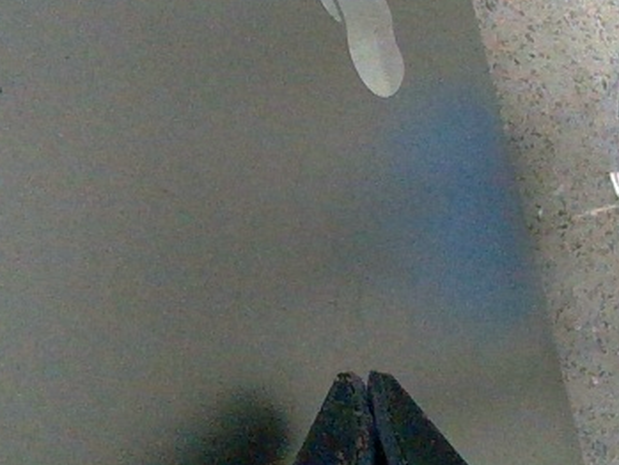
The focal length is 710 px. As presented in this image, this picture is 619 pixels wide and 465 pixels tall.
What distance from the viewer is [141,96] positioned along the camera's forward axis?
0.319ft

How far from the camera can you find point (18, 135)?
0.268 ft

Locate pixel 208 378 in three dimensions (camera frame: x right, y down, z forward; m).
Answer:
(-0.014, 0.020, 0.098)

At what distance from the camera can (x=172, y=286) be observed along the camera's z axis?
0.314ft

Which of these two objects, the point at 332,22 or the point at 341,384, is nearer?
the point at 341,384

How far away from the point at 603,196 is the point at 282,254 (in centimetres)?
20.6

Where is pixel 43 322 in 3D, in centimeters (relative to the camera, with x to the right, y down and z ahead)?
(-3.0, 1.0, 8.0)

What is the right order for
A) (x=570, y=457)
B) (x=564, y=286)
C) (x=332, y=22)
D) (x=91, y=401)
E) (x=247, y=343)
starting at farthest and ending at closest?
(x=564, y=286) → (x=570, y=457) → (x=332, y=22) → (x=247, y=343) → (x=91, y=401)

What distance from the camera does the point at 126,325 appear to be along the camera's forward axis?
0.089m

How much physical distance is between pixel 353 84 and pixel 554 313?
0.498 feet

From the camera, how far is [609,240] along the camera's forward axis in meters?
0.278

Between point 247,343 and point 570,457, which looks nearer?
point 247,343

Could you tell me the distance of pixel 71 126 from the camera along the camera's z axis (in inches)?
3.45

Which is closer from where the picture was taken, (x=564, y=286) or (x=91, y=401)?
(x=91, y=401)

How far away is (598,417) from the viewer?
263 mm

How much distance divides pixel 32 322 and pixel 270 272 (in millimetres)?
42

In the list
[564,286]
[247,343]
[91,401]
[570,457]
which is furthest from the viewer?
[564,286]

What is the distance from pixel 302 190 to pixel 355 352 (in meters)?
0.030

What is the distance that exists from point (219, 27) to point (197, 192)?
0.093ft

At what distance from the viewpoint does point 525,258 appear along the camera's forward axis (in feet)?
0.786

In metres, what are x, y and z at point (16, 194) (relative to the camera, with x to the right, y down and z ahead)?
(-0.034, -0.004, 0.080)

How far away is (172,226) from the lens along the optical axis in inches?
3.85

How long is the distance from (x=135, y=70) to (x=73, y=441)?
50 mm
